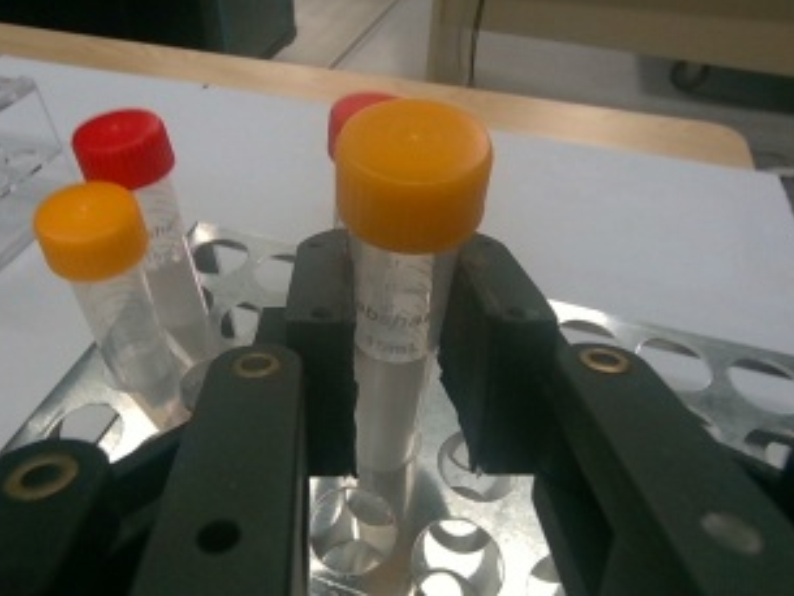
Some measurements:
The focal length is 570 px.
How should the red cap at (121, 141) be displaced, using the camera's left/right, up/down and forward/back directions, so that it sits where the orange-capped tube at (412, 157) is?
1) left by 0.059 m, down by 0.016 m and back by 0.054 m 2) right by 0.059 m, down by 0.016 m and back by 0.054 m
-> 2
Is the width of the red cap at (121, 141) greater than 0.048 m?
1) No 2) Yes
-> 1
